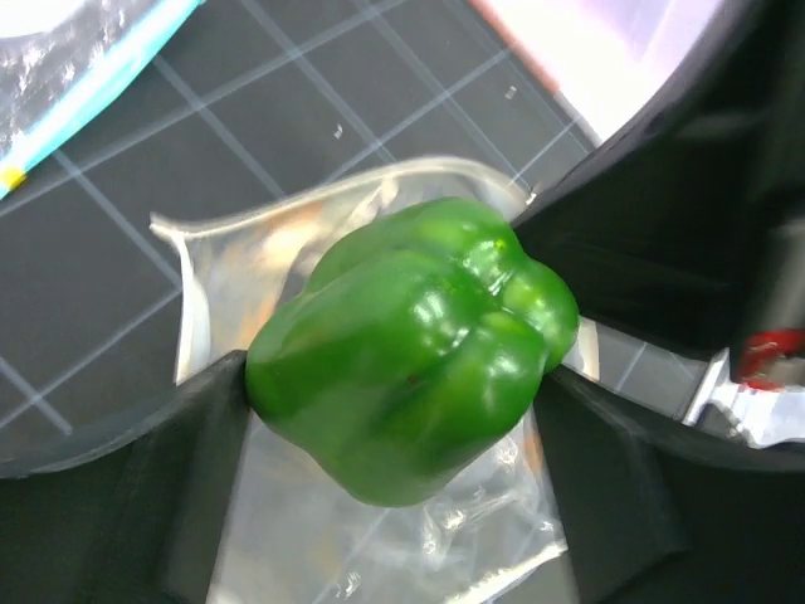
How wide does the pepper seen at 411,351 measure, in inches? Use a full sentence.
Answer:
In reality, the pepper seen at 411,351 is 3.1 in wide.
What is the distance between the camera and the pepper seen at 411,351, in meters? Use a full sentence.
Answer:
The pepper seen at 411,351 lies at roughly 0.102 m from the camera.
